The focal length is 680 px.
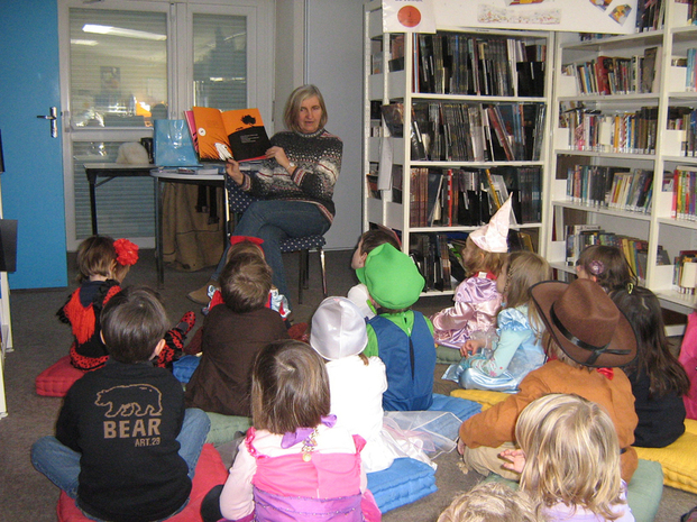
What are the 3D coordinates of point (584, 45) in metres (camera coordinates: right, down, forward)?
(1.41, -1.29, 4.07)

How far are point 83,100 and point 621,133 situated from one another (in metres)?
4.35

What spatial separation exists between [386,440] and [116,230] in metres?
4.61

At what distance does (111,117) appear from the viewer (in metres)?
5.89

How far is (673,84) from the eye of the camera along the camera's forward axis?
11.5 feet

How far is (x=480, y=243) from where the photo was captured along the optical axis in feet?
10.9

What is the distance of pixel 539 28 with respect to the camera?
3779 mm

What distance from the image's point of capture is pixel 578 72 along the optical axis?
164 inches

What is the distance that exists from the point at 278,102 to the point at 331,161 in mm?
2171

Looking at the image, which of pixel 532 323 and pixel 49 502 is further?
pixel 532 323

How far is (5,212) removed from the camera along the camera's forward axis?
426 cm

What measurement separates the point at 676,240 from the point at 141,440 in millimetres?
3391

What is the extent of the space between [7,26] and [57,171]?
0.91m

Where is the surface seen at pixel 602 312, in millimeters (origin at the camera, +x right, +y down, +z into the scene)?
(678, 138, 1812)

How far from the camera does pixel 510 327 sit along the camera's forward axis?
267 centimetres

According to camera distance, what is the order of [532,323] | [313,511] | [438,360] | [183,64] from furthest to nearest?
1. [183,64]
2. [438,360]
3. [532,323]
4. [313,511]

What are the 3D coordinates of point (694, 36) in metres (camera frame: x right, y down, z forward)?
(1.81, -1.17, 3.55)

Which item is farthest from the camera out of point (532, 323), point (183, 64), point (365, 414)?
point (183, 64)

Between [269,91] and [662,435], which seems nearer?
[662,435]

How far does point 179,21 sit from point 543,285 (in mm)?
4808

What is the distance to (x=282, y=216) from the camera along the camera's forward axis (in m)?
3.85

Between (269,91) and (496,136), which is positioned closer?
(496,136)

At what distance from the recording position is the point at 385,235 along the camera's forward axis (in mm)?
3207
